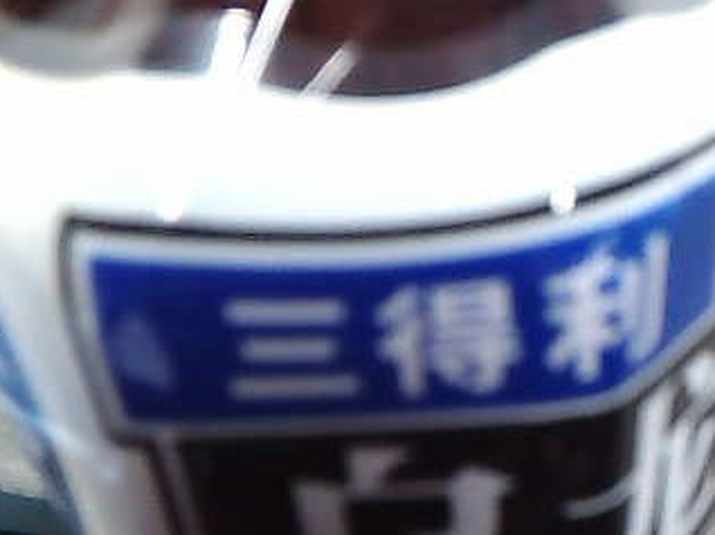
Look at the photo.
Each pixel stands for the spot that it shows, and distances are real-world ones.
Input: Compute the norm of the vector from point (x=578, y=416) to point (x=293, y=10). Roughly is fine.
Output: Looks like 0.03 metres.
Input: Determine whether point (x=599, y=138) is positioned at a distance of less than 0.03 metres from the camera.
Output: no
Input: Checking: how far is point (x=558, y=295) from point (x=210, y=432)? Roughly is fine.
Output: Looks like 0.02 metres.
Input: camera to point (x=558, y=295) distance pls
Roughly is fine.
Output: About 0.05 metres.
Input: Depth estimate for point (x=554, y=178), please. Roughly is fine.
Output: Roughly 0.05 metres from the viewpoint.
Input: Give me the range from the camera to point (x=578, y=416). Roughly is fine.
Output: Approximately 0.06 metres.
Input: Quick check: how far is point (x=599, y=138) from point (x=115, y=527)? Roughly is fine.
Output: Around 0.04 metres, point to point.
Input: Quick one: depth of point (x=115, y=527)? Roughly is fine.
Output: Somewhere near 0.06 metres.
